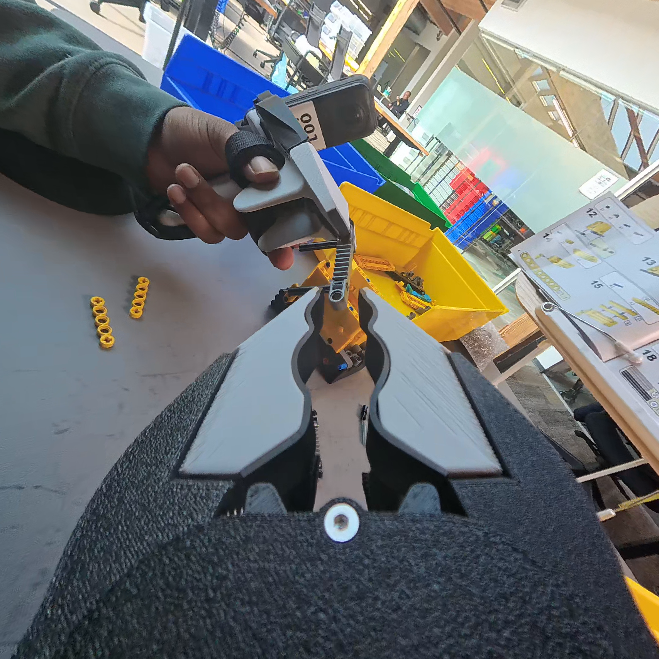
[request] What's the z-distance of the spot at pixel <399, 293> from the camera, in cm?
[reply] 53.3 cm from the camera.
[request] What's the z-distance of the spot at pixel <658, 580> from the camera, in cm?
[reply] 153.0 cm from the camera.
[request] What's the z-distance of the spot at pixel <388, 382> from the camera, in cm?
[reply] 8.4 cm from the camera.
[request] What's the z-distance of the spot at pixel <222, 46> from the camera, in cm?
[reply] 309.2 cm from the camera.
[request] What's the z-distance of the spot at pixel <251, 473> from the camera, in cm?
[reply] 6.5 cm from the camera.
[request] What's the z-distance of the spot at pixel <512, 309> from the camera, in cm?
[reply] 410.2 cm from the camera.
